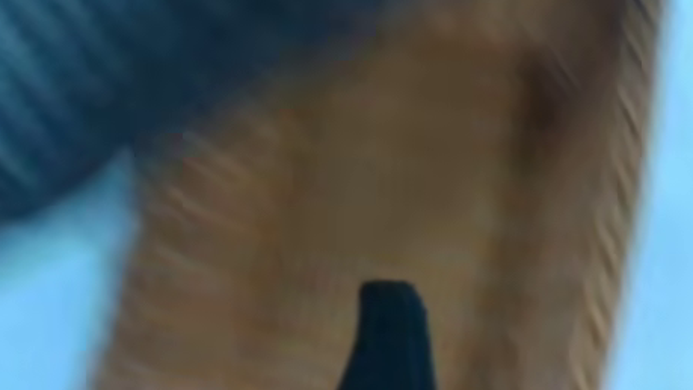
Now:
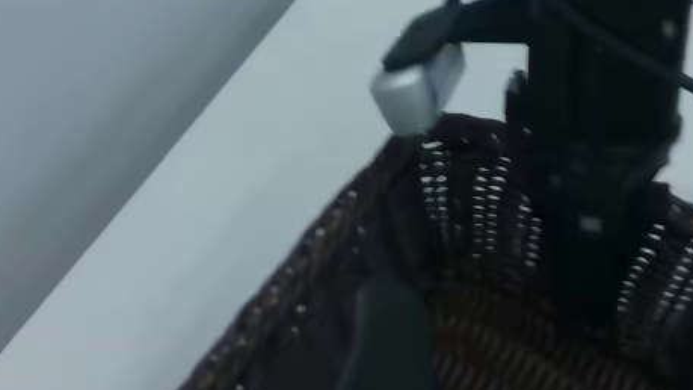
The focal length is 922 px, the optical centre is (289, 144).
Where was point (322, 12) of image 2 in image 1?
out of view
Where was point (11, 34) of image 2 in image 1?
out of view
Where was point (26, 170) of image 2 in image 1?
out of view
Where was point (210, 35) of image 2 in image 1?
out of view
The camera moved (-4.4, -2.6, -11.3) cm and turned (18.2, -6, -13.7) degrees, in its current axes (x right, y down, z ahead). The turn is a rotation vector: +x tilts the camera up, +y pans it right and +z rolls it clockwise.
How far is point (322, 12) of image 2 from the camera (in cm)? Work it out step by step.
Match in image 1: out of view, so can't triangulate
Depth ≈ 84.7 cm
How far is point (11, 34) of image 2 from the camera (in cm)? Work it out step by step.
Match in image 1: out of view, so can't triangulate
Depth ≈ 68.7 cm
